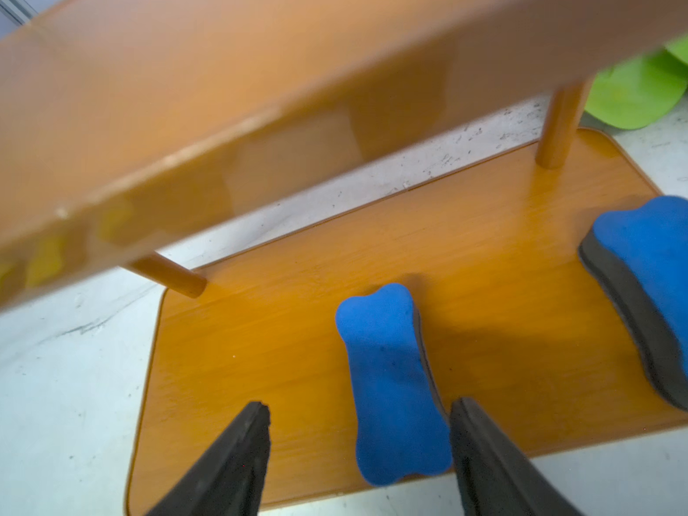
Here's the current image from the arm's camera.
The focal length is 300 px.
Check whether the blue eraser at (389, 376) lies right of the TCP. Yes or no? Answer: Yes.
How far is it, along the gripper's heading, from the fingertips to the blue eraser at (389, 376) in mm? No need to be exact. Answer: Roughly 23 millimetres.
